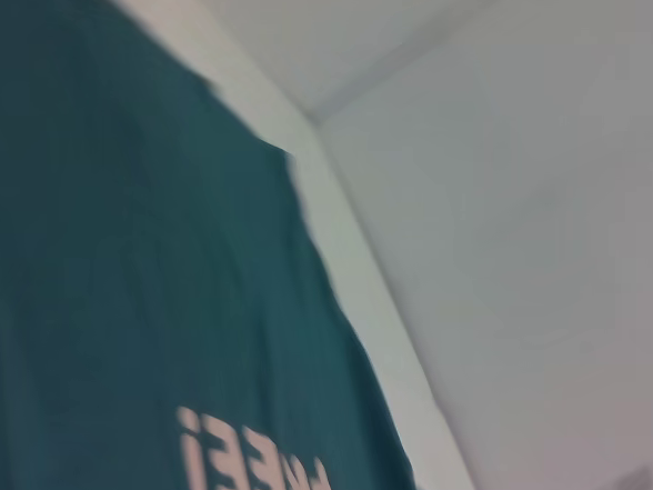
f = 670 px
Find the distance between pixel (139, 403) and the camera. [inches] 13.1 in.
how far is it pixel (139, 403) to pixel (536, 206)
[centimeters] 77.9 cm.
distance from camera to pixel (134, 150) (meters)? 0.492 m.
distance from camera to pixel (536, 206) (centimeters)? 99.0 cm.
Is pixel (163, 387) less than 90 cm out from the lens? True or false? True.
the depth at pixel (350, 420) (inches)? 23.0 in.
